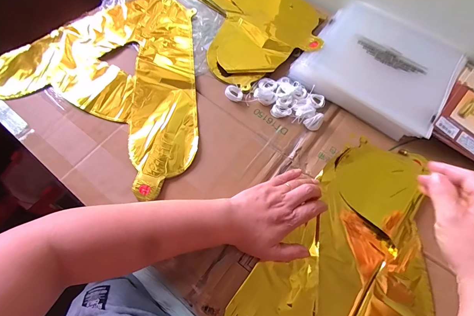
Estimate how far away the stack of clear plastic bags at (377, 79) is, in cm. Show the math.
Opposite edges: (291, 63), (431, 135)
Actual span ≈ 26.5 cm
Apparent span = √((431 - 291)² + (135 - 63)²) = 157 px
Focal length ≈ 270 px
Distance from the camera = focal length · actual span / apparent span = 270 · 26.5 / 157 = 45.6 cm
